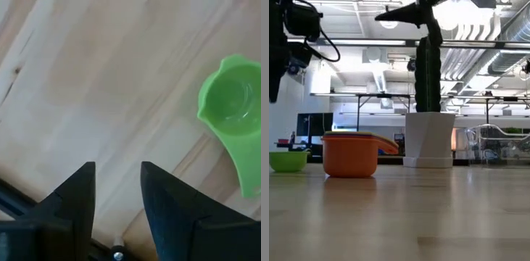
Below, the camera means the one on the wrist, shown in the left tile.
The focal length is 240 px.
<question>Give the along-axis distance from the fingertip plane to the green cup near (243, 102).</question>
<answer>Estimated 12.3 centimetres.</answer>
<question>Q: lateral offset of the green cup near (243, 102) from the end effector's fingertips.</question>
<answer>Best guess: 12.7 centimetres to the right.</answer>
